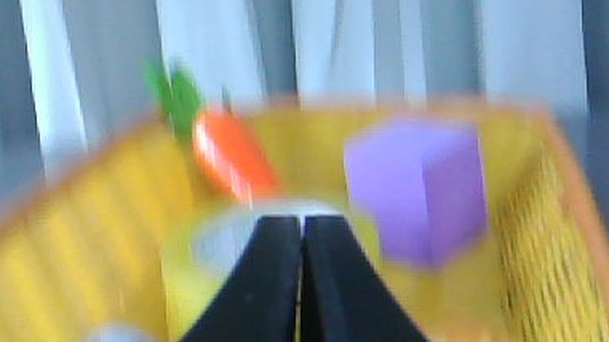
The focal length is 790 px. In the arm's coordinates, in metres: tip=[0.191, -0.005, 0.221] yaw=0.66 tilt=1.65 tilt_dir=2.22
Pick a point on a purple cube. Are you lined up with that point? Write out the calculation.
Purple cube: pixel (413, 171)
Spot straight below the gripper: below the image
Gap right in the image ≈ 0.050 m
Gap up in the image ≈ 0.313 m
Image right, in the arm's axes = (cos(yaw), sin(yaw)) = (cos(0.66), sin(0.66)) = (0.790, 0.613)
Image up, in the arm's axes = (-sin(yaw), cos(yaw)) = (-0.613, 0.790)
Move = gap right × image right + gap up × image up = 0.050 × (0.790, 0.613) + 0.313 × (-0.613, 0.790) = (-0.152, 0.278) m
New position = tip + move = (0.191, -0.005) + (-0.152, 0.278) = (0.039, 0.273) m
Length of the move = √((-0.152)² + 0.278²) = 0.317 m
Lined up (within 0.02 m)? 0.317 ≥ 0.02, so no
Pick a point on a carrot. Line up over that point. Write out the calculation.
Carrot: pixel (229, 154)
Spot straight below the gripper: below the image
Gap right in the image ≈ -0.063 m
Gap up in the image ≈ 0.395 m
Image right, in the arm's axes = (cos(yaw), sin(yaw)) = (cos(0.66), sin(0.66)) = (0.790, 0.613)
Image up, in the arm's axes = (-sin(yaw), cos(yaw)) = (-0.613, 0.790)
Move = gap right × image right + gap up × image up = -0.063 × (0.790, 0.613) + 0.395 × (-0.613, 0.790) = (-0.292, 0.273) m
New position = tip + move = (0.191, -0.005) + (-0.292, 0.273) = (-0.101, 0.268) m
Length of the move = √((-0.292)² + 0.273²) = 0.400 m
Already lined up (within 0.02 m)? 0.400 ≥ 0.02, so no
